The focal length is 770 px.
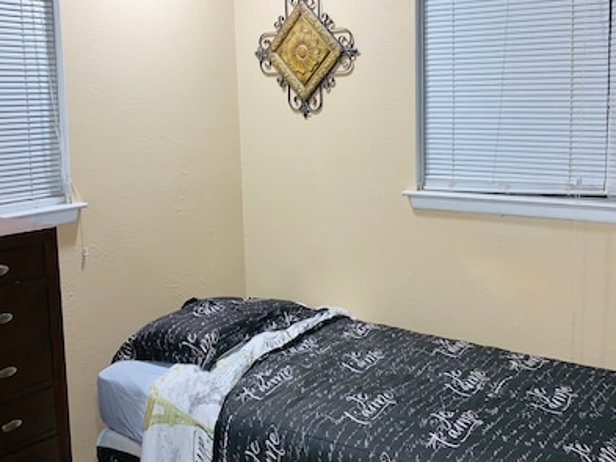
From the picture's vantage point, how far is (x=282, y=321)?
3079 millimetres

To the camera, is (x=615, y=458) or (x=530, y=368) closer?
(x=615, y=458)

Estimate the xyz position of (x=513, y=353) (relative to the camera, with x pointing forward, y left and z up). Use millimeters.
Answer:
(2854, -768, -456)

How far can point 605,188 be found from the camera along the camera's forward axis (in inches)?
109

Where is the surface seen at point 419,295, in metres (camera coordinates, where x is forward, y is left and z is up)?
(3.29, -0.48, -0.28)

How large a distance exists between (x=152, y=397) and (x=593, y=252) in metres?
1.67

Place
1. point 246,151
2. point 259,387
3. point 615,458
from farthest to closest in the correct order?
1. point 246,151
2. point 259,387
3. point 615,458

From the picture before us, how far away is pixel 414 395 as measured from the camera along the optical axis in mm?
2470

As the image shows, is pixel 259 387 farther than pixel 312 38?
No

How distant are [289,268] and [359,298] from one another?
41 centimetres

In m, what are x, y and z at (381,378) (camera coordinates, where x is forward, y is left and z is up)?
(2.61, -0.25, -0.50)

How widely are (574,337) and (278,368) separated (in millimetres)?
1141

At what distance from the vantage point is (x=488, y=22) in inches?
116

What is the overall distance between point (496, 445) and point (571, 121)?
1.30 metres

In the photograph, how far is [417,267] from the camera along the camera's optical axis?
3.28 m

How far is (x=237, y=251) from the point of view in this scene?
150 inches

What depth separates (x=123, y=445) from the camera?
279 centimetres

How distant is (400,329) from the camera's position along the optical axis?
3.14 meters

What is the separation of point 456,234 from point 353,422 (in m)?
1.11

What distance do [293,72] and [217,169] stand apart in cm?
59

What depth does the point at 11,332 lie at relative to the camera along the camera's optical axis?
2311mm

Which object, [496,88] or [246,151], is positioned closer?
[496,88]

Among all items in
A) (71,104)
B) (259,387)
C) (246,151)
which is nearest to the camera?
(259,387)
